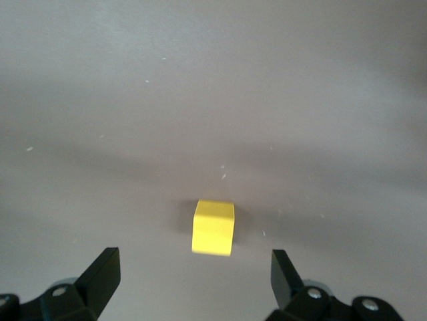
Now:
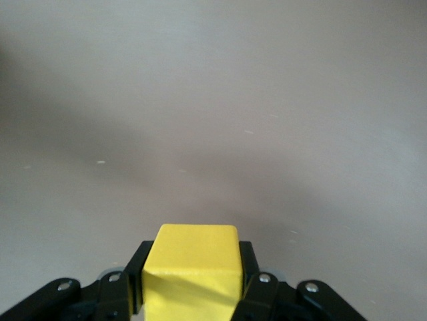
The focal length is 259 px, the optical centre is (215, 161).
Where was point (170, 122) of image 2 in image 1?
[72, 96]
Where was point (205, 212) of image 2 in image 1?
[132, 173]
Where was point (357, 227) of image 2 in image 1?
[278, 147]
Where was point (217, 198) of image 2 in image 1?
[138, 156]
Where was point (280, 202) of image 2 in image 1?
[196, 144]
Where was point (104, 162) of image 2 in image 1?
[29, 150]
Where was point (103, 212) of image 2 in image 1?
[45, 197]
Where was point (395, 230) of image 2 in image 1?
[316, 140]
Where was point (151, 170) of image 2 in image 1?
[71, 147]
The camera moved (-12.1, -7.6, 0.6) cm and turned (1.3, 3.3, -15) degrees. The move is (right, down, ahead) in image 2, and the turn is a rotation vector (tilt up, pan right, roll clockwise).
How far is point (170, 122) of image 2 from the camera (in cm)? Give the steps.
Same point in image 1: (72, 96)
Lens distortion: small
Corrected for the turn = (72, 96) rotated by (-1.3, -3.3, 15) degrees = (75, 63)
Disparity in x = 75 − 170 = -95 px
Pixels from centre = 75 − 215 = -140 px
Depth = (focal length × move right − pixels from centre × move ahead) ÷ disparity = (259 × (-12.1) − (-140) × 0.6) ÷ (-95) = (-3133.9 − (-84)) ÷ (-95) = -3049.9 ÷ (-95) = 32.1 cm
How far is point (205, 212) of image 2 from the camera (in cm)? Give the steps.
Same point in image 1: (132, 173)
Lens distortion: small
Corrected for the turn = (132, 173) rotated by (-1.3, -3.3, 15) degrees = (114, 155)
Disparity in x = 114 − 205 = -91 px
Pixels from centre = 114 − 215 = -101 px
Depth = (focal length × move right − pixels from centre × move ahead) ÷ disparity = (259 × (-12.1) − (-101) × 0.6) ÷ (-91) = (-3133.9 − (-60.6)) ÷ (-91) = -3073.3 ÷ (-91) = 33.8 cm
